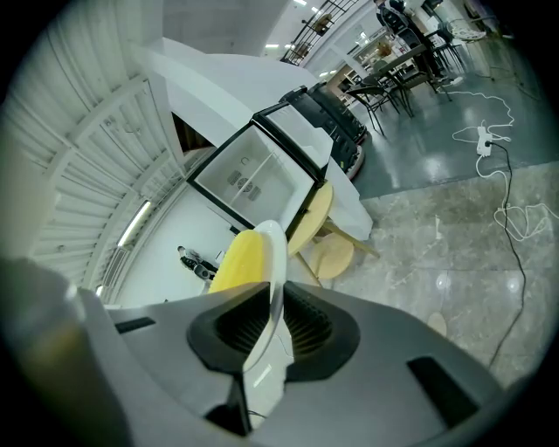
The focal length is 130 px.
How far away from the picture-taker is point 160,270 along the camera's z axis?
280.2 centimetres

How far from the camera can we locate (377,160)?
1.03 m

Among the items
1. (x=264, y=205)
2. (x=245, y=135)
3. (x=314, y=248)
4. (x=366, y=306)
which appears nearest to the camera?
(x=366, y=306)

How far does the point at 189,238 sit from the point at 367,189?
3882 mm

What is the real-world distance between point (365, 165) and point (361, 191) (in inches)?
15.31

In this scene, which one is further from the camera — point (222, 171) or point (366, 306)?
point (222, 171)

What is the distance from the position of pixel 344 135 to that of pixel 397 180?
764mm

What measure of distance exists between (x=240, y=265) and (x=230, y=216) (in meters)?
0.39

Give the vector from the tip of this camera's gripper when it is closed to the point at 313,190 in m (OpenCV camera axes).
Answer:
(0.184, -0.210, 0.557)

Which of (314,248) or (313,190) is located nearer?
(313,190)

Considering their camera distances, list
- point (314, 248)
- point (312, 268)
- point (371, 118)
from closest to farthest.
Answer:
point (312, 268) < point (314, 248) < point (371, 118)

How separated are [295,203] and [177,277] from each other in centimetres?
404.3

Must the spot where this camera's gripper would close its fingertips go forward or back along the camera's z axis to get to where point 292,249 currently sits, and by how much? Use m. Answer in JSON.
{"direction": "forward", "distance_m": 0.425}

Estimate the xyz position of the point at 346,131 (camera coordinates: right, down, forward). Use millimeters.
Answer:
(854, -1140, 1379)

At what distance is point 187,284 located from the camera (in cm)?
303.3

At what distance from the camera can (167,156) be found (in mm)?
2088

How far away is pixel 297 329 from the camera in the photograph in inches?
3.33

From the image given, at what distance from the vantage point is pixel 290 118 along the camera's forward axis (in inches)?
25.42

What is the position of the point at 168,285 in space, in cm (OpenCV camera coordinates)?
(-312.9, 183.7, 283.8)

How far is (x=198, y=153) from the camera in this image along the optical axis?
9.402 feet

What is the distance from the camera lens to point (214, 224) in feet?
11.03

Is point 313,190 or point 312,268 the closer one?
point 313,190

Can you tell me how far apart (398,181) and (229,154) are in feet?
3.60

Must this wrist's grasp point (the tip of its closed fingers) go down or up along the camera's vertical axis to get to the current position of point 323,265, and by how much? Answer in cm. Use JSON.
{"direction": "down", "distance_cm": 26.5}

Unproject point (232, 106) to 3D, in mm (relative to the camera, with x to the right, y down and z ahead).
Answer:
(-279, -688, 623)

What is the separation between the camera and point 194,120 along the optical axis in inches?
48.54

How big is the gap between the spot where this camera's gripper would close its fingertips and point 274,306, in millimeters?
25
